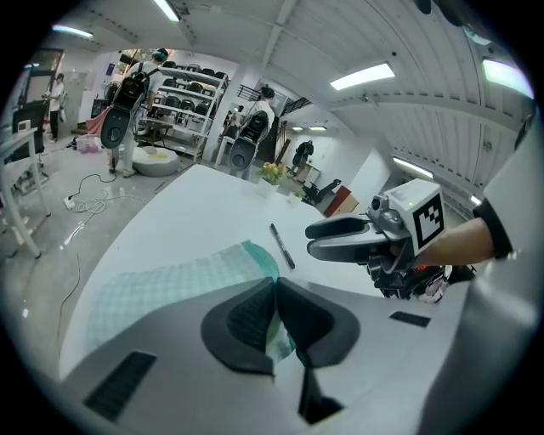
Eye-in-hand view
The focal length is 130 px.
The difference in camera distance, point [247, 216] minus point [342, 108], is -1.861 m.
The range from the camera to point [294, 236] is 0.389 m.
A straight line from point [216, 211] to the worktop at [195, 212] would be 0.053 m long.
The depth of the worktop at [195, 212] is 0.274 m.
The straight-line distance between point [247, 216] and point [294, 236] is 0.155 m.
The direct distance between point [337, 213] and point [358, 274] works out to 3.384 m.
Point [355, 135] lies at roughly 3.076 m from the camera.
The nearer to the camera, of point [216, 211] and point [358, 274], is point [216, 211].
